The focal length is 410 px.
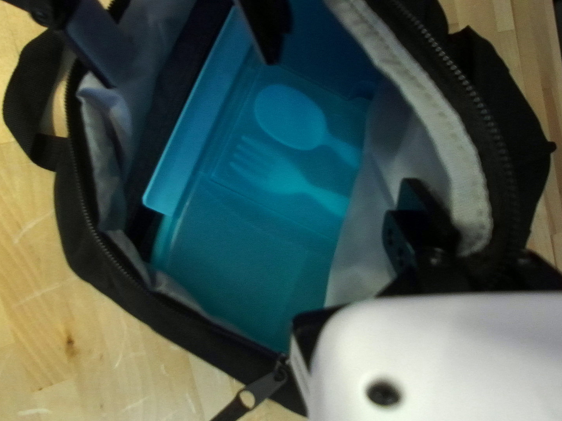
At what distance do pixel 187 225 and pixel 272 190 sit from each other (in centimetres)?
5.6

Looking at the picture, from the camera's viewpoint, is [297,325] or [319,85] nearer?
[297,325]

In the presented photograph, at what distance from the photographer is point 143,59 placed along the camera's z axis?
234mm

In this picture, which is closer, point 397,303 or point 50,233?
point 397,303

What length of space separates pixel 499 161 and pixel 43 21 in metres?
0.201

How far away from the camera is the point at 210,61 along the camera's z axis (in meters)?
0.233

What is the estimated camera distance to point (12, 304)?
291 mm

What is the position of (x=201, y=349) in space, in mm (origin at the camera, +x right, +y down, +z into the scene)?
(-43, 75, 223)

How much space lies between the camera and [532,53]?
0.495 metres

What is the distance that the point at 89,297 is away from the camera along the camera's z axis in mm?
311

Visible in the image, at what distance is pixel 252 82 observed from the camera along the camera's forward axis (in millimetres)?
246

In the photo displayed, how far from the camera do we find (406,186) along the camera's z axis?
151mm

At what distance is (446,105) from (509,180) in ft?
0.087

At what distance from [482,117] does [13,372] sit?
0.338 meters

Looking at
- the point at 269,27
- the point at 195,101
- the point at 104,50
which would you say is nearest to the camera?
the point at 269,27

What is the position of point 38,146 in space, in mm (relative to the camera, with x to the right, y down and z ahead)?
(-173, -45, 286)

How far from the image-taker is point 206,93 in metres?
0.233
